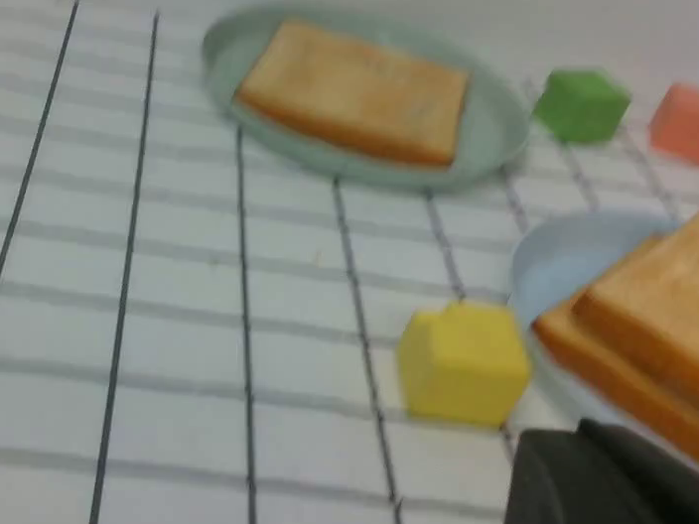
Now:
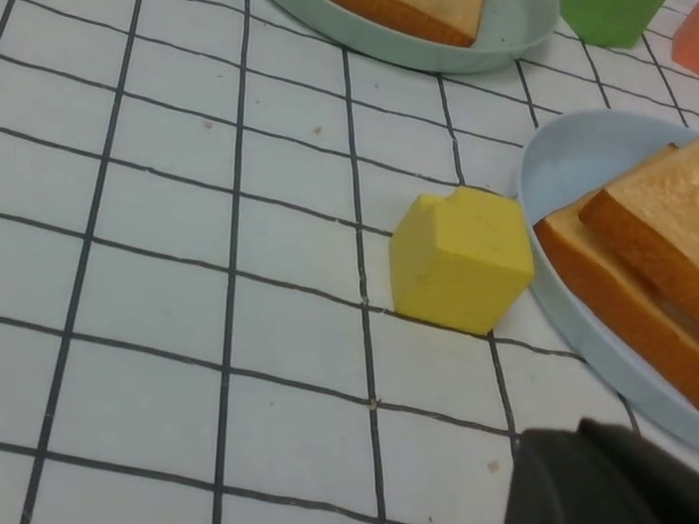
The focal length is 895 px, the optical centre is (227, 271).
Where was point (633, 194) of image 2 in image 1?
[619, 289]
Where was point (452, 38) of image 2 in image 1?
[432, 159]
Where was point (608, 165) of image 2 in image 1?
[597, 257]
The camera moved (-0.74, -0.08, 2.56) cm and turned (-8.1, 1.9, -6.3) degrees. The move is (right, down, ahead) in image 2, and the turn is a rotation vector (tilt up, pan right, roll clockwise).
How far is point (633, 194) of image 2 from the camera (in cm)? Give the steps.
In image 1: (619, 289)
Lens distortion: small
Corrected for the turn = (619, 289) rotated by (8.1, -1.9, 6.3) degrees = (588, 204)
Disparity in x = 588 − 633 = -45 px
Pixels from centre = 588 − 227 = 361 px
Depth = (focal length × move right − pixels from centre × move ahead) ÷ disparity = (895 × (-0.74) − 361 × 2.56) ÷ (-45) = (-662.3 − 924.16) ÷ (-45) = -1586.46 ÷ (-45) = 35.3 cm
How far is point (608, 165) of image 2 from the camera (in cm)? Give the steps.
In image 1: (597, 257)
Lens distortion: small
Corrected for the turn = (597, 257) rotated by (8.1, -1.9, 6.3) degrees = (572, 170)
Disparity in x = 572 − 608 = -36 px
Pixels from centre = 572 − 227 = 345 px
Depth = (focal length × move right − pixels from centre × move ahead) ÷ disparity = (895 × (-0.74) − 345 × 2.56) ÷ (-36) = (-662.3 − 883.2) ÷ (-36) = -1545.5 ÷ (-36) = 42.9 cm
